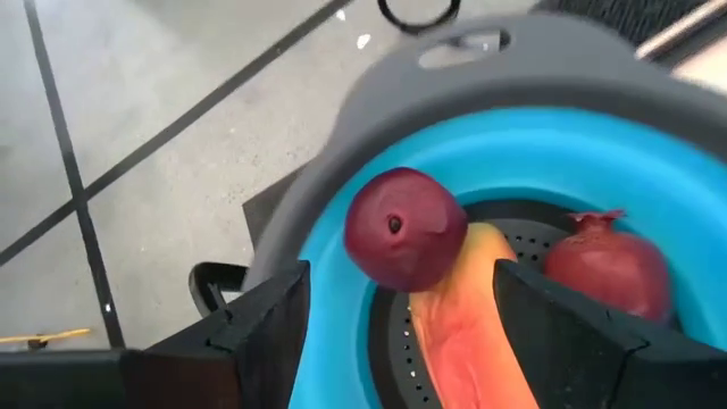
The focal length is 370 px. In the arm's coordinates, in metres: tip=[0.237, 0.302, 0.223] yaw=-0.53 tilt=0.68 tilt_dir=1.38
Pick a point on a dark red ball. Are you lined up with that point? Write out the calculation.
Dark red ball: pixel (404, 227)
Where the gripper would land if it went straight down: (410, 278)
Error right in the picture ≈ 0.000 m
Error up in the picture ≈ 0.015 m
Picture right, in the arm's axes = (cos(yaw), sin(yaw)) = (cos(-0.53), sin(-0.53)) = (0.863, -0.506)
Picture up, in the arm's axes = (-sin(yaw), cos(yaw)) = (0.506, 0.863)
Move = error right × picture right + error up × picture up = 0.000 × (0.863, -0.506) + 0.015 × (0.506, 0.863) = (0.008, 0.013) m
Target = tip + move = (0.237, 0.302) + (0.008, 0.013) = (0.245, 0.315) m
Length of the move = √(0.008² + 0.013²) = 0.015 m
Lined up (within 0.02 m)? 0.015 < 0.02, so yes
